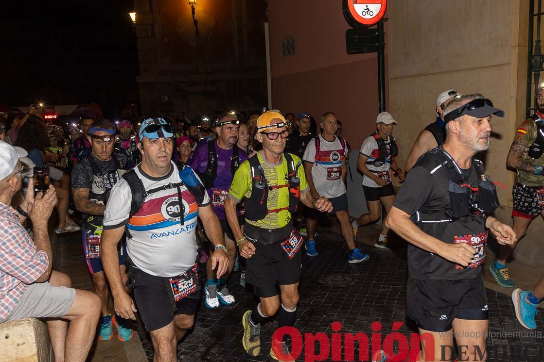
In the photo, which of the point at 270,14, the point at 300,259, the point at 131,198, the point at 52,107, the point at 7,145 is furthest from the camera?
the point at 52,107

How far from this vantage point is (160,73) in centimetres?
2282

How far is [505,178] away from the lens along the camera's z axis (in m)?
6.83

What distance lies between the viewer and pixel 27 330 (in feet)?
10.5

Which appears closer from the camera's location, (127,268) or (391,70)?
(127,268)

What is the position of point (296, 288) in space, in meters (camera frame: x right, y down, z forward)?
(0.24, 1.08, 4.49)

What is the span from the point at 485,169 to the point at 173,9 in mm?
18942

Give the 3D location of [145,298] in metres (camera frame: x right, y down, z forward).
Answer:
(-1.04, 0.97, 3.69)

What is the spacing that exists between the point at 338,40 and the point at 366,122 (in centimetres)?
221

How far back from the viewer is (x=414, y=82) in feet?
27.5

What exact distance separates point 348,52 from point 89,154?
5278mm

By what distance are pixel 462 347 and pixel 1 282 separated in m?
3.33

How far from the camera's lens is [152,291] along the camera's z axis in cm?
371

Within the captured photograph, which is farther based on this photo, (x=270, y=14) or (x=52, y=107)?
(x=52, y=107)

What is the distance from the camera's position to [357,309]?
558 centimetres

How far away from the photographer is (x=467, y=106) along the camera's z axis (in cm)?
328

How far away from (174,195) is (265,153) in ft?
3.90

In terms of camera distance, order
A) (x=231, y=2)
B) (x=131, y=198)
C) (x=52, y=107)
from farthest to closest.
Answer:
(x=52, y=107) > (x=231, y=2) > (x=131, y=198)

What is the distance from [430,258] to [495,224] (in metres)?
0.56

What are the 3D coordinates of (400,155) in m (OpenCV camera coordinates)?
(2.56, -0.51, 8.89)

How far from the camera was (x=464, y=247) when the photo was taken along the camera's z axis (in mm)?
3070

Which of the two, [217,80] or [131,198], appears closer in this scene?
[131,198]

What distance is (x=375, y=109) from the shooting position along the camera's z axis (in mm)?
9611
